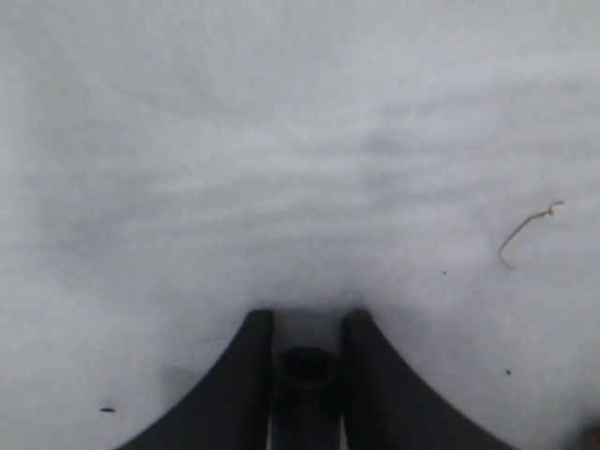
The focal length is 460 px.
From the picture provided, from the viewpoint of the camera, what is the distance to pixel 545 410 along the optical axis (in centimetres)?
12.5

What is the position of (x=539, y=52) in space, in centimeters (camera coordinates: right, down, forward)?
(5.1, -3.3, 10.1)

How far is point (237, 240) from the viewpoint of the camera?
0.118 metres

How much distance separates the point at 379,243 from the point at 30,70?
9.4 centimetres

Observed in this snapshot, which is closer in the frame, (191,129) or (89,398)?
(191,129)

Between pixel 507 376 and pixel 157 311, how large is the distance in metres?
0.095

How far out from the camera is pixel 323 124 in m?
0.108

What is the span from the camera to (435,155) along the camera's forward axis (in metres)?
0.108

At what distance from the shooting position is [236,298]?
0.122 meters

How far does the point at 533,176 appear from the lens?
0.354 ft

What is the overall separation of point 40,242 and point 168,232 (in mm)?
35

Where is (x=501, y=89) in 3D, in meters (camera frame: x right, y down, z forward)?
(0.044, -0.026, 0.103)

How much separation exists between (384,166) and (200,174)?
0.045m

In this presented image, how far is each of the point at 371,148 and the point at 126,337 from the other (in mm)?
85

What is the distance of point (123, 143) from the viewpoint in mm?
113

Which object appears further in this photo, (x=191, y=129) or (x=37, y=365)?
(x=37, y=365)

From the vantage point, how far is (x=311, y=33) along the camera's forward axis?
0.338 feet

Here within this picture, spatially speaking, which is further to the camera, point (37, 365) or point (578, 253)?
point (37, 365)

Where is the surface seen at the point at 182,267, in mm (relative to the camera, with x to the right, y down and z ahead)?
(-32, 16, 121)

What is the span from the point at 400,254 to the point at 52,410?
11.2cm

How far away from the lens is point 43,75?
11.0cm
